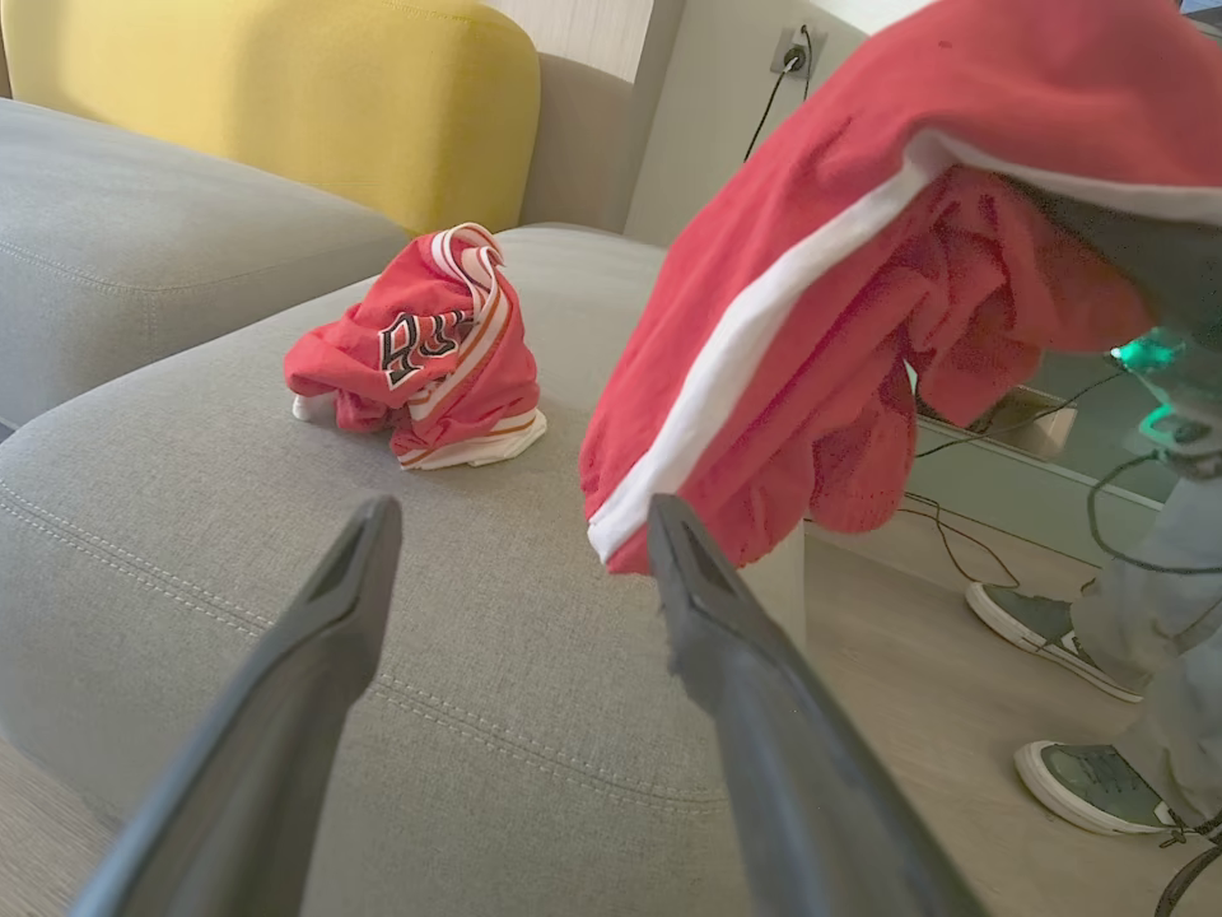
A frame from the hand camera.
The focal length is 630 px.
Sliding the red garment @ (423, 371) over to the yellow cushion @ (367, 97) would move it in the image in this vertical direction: up.
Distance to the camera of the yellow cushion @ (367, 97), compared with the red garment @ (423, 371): farther.
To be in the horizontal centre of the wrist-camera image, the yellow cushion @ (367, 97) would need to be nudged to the right.
